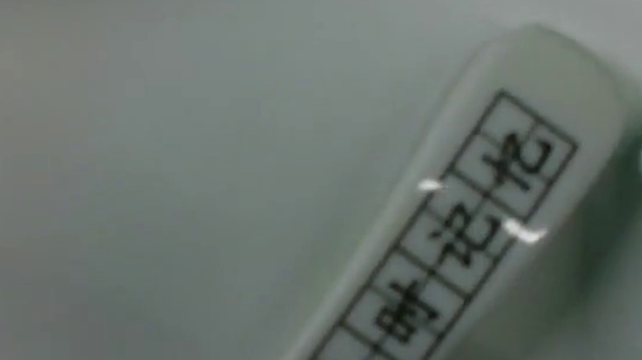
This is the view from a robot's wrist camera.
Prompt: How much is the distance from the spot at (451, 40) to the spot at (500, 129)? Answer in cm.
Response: It comes to 1.4 cm.

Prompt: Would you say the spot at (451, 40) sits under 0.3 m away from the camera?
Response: Yep

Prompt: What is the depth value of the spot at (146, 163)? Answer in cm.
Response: I'd estimate 12.1 cm.

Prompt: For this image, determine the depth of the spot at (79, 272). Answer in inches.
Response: About 4.8 in from the camera.

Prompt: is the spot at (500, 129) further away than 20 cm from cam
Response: Nope

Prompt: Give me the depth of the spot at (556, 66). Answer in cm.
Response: Depth: 11.6 cm.

